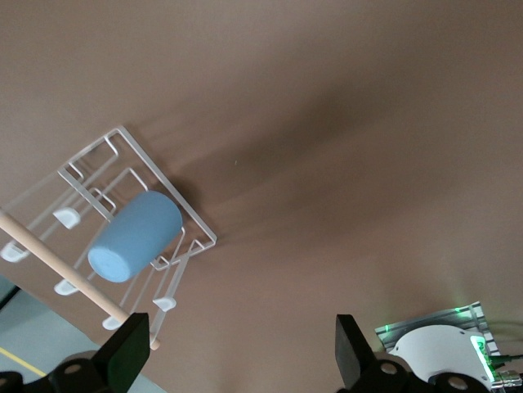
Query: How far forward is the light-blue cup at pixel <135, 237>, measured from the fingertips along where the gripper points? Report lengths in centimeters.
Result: roughly 21.1 cm
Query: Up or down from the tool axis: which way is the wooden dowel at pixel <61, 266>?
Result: down
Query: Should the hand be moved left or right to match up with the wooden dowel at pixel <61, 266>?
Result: left
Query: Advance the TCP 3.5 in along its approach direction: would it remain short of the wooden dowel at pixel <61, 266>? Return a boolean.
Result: true
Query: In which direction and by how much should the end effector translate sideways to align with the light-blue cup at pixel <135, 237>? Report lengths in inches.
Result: left by 5.6 in
